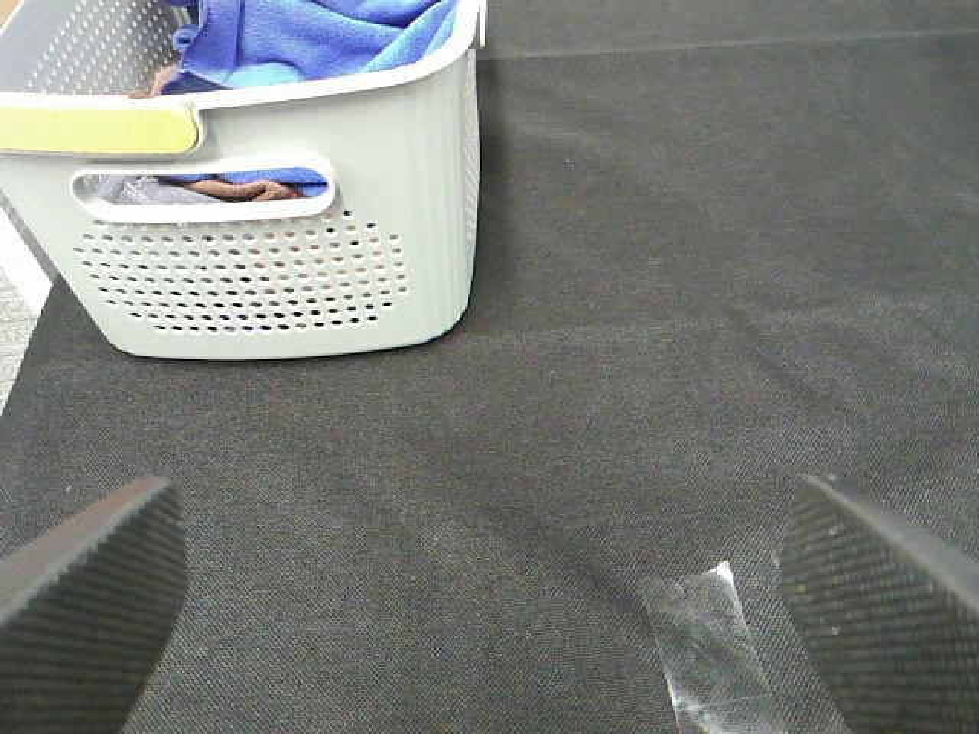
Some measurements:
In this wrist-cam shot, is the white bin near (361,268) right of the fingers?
No

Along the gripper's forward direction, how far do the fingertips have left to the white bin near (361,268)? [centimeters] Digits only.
30

